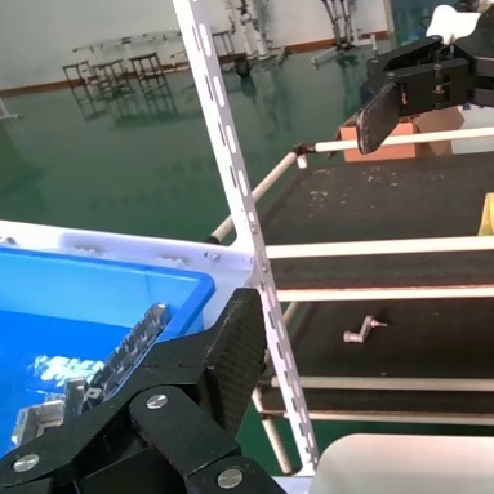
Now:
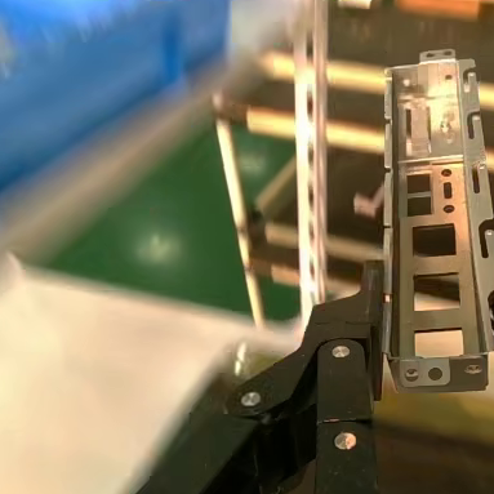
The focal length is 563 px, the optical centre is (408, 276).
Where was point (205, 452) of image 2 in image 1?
on the gripper
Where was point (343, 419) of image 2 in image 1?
on the gripper
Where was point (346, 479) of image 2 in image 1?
on the gripper
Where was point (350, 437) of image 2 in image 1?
on the gripper
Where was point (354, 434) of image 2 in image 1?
on the gripper
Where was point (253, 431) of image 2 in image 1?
on the gripper
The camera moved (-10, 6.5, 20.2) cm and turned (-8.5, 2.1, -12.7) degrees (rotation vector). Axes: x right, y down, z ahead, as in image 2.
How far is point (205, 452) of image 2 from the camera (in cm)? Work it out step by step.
Match in image 1: it moves with the camera, so can't triangulate
Depth by eye ~ 9.3 cm
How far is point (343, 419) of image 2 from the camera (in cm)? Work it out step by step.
Match in image 1: it moves with the camera, so can't triangulate
Depth by eye ~ 10.0 cm
